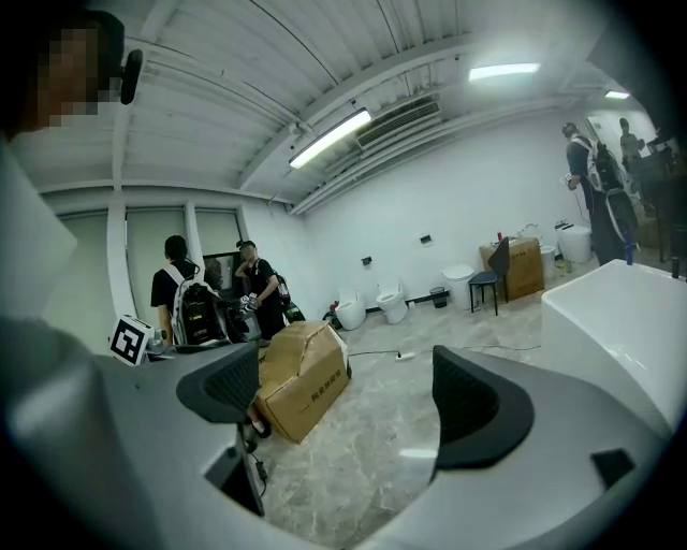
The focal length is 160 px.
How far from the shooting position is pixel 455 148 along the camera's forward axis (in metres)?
2.008

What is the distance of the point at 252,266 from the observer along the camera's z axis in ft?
5.747

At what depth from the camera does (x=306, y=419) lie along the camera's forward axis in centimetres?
90.4

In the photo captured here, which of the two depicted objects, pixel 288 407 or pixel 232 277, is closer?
pixel 288 407

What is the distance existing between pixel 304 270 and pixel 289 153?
2013 mm

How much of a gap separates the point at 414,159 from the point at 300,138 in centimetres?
188.7

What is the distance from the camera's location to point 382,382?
121.2cm

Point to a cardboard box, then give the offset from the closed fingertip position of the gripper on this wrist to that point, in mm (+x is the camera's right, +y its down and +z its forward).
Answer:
[303,377], offset (-283, 686, 884)

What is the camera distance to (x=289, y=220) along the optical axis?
10.220ft

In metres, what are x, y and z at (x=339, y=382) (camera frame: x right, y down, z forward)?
(-0.048, 0.978, 1.255)

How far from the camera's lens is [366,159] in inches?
88.97

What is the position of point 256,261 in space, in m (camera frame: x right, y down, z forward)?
(-1.036, -0.107, 1.753)

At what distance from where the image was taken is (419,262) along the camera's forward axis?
8.592 ft

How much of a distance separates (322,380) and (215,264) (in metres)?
2.048

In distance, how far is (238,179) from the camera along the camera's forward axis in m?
2.016

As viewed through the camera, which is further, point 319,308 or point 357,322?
point 319,308

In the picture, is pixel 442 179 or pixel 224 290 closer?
pixel 224 290

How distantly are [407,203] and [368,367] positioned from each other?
2507 mm
